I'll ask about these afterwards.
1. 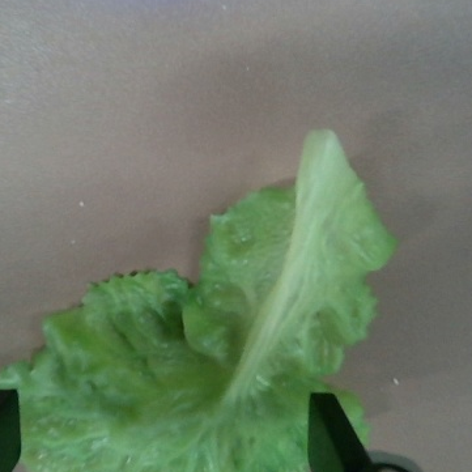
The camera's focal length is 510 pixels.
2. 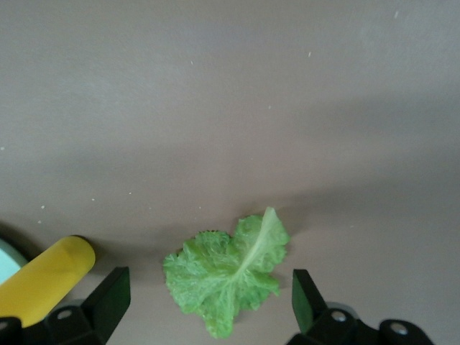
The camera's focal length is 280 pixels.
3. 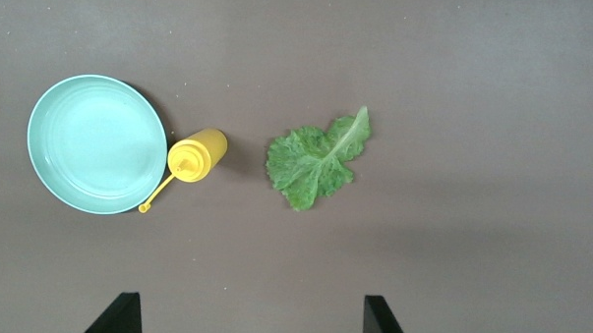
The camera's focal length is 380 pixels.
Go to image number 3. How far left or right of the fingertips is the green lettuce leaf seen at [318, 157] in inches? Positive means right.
2.6
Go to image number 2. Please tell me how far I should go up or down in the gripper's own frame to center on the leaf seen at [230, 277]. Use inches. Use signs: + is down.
2.3
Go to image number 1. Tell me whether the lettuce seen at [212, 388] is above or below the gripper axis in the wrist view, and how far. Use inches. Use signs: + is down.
-0.3
